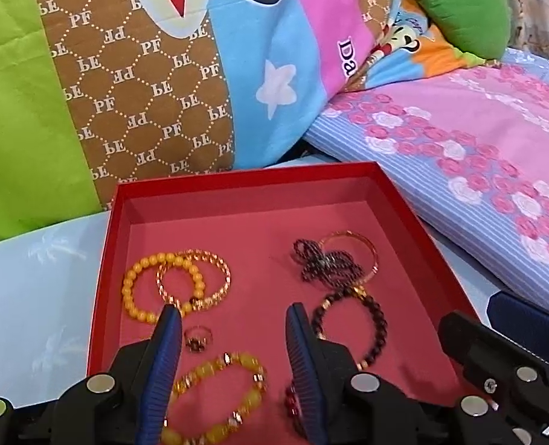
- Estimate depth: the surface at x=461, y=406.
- ~7.1 centimeters
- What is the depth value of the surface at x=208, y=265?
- ~30.1 centimeters
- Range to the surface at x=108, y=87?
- ~27.0 centimeters
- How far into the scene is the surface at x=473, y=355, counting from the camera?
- ~10.8 centimeters
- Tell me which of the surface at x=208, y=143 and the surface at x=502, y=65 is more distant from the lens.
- the surface at x=502, y=65
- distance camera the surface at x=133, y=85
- ~27.8 centimeters
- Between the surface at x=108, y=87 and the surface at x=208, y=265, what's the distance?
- ~17.2 centimeters
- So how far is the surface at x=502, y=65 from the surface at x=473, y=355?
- ~80.4 centimeters
